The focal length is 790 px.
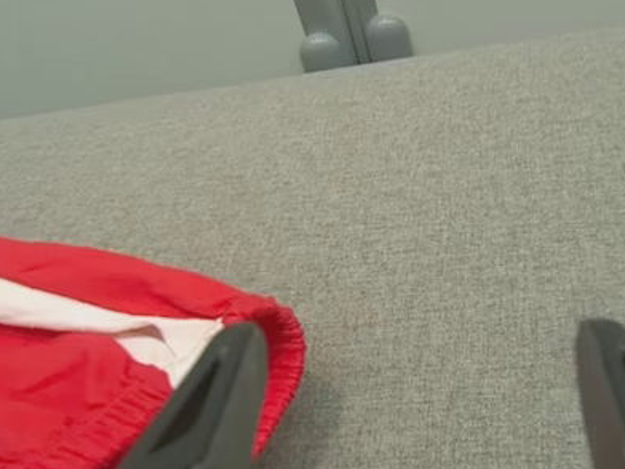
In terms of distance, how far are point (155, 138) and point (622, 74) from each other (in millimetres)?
218

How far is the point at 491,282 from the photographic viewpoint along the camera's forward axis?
254mm

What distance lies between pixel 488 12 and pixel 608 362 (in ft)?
2.11

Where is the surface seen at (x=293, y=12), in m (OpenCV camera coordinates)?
(-0.015, -0.196, 0.715)

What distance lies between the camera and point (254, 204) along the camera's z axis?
322 millimetres

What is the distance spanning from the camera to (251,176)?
13.37 inches

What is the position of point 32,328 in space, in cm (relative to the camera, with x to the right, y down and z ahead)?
(-7.9, 2.7, 23.3)

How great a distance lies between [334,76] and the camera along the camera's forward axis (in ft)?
1.36

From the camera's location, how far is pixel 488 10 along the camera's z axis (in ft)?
2.26

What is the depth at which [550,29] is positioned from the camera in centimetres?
68.9

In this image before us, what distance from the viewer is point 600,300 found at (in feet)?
0.78

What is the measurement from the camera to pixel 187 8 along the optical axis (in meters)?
0.72

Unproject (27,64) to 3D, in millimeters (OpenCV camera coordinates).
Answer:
(-266, -159, 783)

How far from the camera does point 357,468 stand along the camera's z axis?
21.6 centimetres
